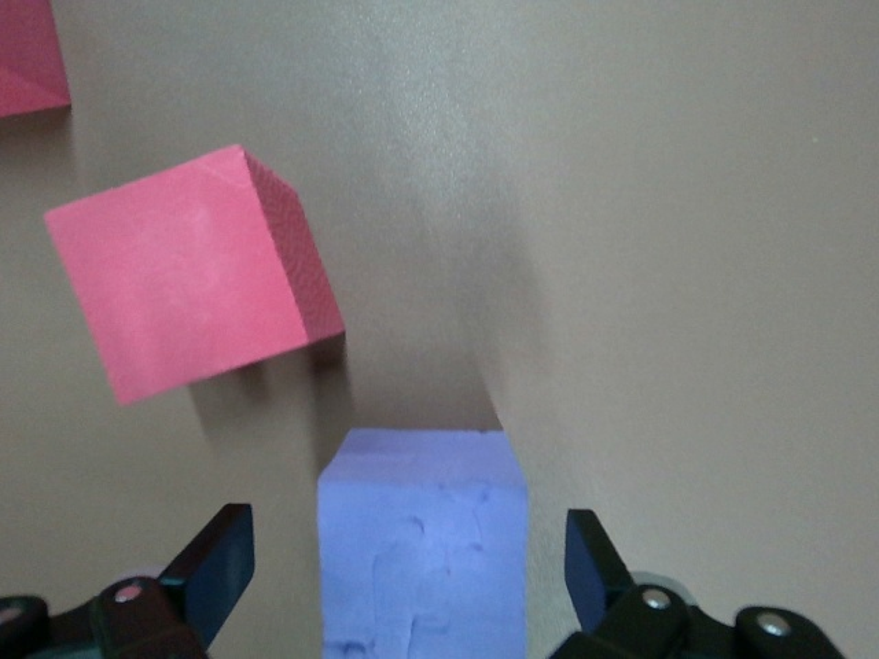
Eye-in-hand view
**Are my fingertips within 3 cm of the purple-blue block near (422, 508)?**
Yes

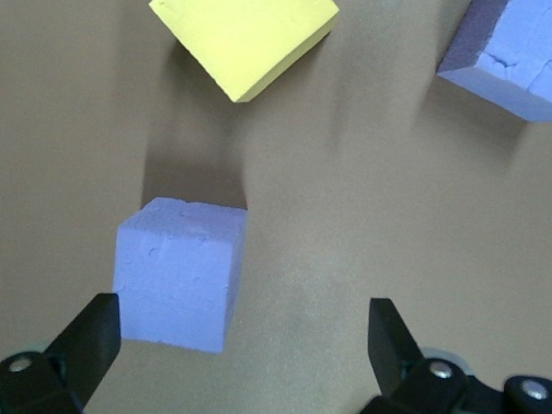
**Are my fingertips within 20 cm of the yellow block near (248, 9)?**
Yes

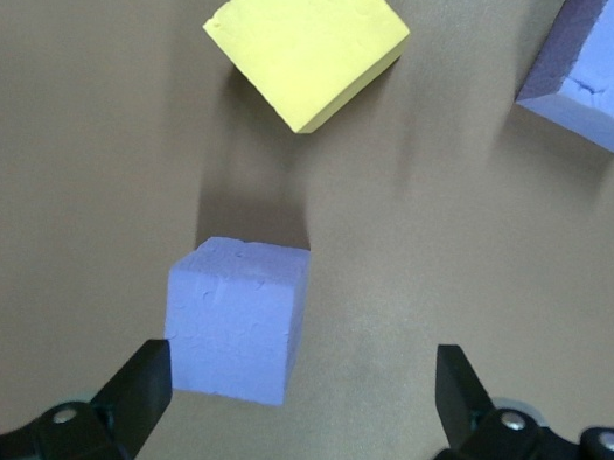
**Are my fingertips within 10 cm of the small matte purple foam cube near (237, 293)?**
Yes

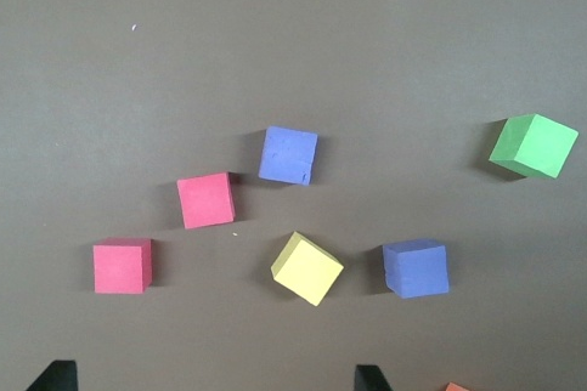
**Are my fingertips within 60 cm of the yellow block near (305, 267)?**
Yes

